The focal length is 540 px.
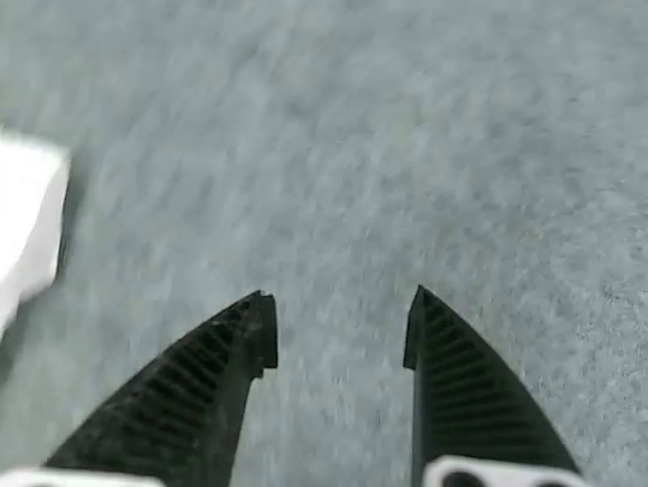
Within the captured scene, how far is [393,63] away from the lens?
0.26m

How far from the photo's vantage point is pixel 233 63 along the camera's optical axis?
0.783 feet

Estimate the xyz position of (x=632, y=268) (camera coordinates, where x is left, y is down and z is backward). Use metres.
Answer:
(-0.153, 0.012, -0.277)

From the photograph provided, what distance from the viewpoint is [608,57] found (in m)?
0.28

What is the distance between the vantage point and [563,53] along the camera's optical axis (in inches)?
10.86

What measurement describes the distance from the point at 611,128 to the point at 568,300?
9.0 centimetres

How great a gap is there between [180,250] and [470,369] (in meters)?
0.15

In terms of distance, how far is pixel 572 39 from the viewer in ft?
0.91

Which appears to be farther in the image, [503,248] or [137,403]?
[503,248]

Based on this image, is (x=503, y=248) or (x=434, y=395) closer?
(x=434, y=395)

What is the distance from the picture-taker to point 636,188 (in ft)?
0.92

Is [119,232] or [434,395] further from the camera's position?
[119,232]

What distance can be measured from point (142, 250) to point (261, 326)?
0.383ft

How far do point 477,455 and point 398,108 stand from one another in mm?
195

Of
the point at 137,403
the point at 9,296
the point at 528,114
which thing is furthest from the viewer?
the point at 528,114

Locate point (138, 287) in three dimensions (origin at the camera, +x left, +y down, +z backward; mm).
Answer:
(76, 18, -223)

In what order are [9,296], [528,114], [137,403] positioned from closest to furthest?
1. [137,403]
2. [9,296]
3. [528,114]

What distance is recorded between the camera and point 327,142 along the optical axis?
246 mm

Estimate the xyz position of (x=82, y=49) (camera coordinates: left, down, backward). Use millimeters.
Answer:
(100, -80, -224)

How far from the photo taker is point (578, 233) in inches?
10.71

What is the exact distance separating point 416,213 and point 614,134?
11.4 centimetres

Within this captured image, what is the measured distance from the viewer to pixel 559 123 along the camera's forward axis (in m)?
0.27

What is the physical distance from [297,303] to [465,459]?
0.16 m
